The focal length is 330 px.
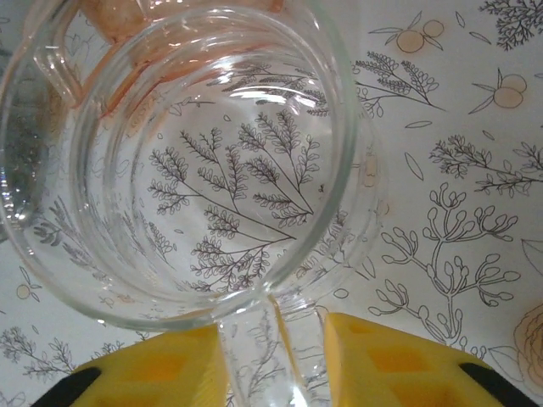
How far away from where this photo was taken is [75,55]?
0.182m

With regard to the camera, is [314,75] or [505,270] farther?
[314,75]

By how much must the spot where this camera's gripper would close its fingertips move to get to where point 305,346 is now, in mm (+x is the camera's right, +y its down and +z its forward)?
(13, 28, 54)

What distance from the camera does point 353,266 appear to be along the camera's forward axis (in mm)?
146

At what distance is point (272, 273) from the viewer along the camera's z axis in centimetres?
15.2

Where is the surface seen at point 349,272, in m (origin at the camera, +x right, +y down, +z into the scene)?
(0.033, 0.031, 0.146)

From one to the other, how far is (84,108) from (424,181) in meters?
0.175

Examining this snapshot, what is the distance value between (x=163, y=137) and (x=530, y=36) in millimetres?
172

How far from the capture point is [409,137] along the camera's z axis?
14.5 cm

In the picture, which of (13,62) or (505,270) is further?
(13,62)

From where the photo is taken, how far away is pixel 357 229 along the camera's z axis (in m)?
0.147

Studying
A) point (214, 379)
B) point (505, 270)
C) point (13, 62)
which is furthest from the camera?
point (13, 62)

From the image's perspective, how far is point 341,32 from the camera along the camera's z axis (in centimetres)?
15.5

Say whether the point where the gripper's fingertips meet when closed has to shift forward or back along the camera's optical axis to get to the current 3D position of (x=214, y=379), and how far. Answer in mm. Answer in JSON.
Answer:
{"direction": "back", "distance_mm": 28}

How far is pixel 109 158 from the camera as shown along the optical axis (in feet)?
0.571

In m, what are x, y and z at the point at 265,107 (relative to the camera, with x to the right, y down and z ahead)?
(-0.004, -0.046, 0.159)

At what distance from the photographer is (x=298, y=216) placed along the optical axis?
0.152m

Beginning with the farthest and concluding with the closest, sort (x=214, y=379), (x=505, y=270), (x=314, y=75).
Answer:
(x=314, y=75) > (x=505, y=270) > (x=214, y=379)

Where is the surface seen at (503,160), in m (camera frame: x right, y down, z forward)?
(0.096, -0.018, 0.137)

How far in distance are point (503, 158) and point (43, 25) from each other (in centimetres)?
24.9

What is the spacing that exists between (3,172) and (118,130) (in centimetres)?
7.4

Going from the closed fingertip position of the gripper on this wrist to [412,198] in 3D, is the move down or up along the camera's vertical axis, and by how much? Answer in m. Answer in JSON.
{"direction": "up", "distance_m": 0.038}

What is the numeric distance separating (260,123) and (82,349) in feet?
0.482

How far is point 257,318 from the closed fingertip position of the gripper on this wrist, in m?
0.060

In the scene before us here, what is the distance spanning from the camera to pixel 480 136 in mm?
140

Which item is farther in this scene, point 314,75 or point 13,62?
point 13,62

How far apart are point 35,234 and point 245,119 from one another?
0.132 metres
